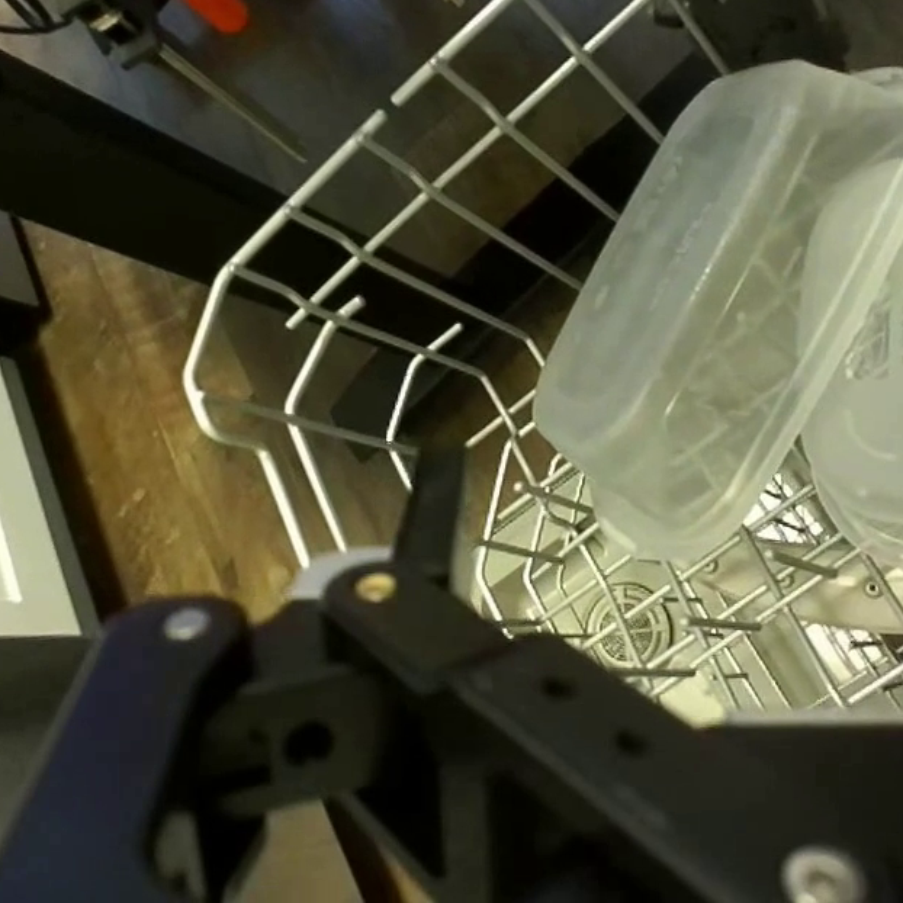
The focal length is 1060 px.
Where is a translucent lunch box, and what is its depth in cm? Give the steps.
Position in the image: (706, 309)
Opposite edges: (615, 227), (846, 354)
Span in the image = √((846 - 615)² + (354 - 227)²) = 264 px
Real span ≈ 10.9 cm
Depth = focal length · real span / span in the image = 1060 · 10.9 / 264 = 43.8 cm
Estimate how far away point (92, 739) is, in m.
0.09
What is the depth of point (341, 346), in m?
1.35
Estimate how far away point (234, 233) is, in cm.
81.4
